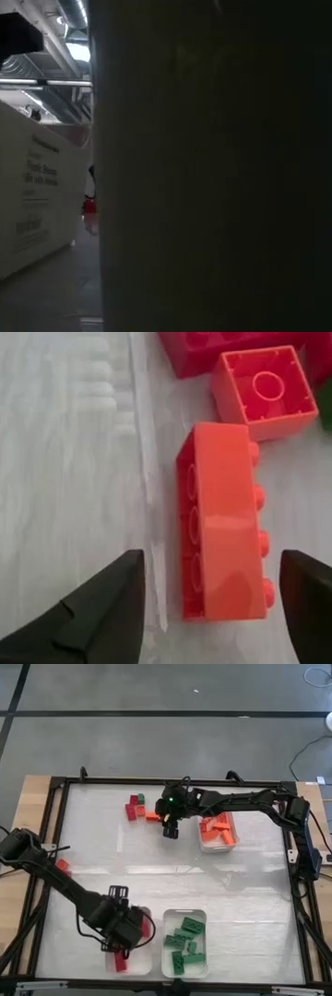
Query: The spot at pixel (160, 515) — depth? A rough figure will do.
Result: 164 mm
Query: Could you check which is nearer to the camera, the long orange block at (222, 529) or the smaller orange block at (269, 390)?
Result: The long orange block
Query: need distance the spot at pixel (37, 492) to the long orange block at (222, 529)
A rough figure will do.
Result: 72 mm
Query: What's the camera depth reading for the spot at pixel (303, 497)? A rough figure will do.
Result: 179 mm
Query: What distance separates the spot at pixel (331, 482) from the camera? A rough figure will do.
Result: 185 mm
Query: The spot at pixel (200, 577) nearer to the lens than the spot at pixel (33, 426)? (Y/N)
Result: Y
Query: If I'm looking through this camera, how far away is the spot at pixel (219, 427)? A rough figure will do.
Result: 144 mm
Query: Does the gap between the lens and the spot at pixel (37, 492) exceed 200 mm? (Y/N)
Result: N
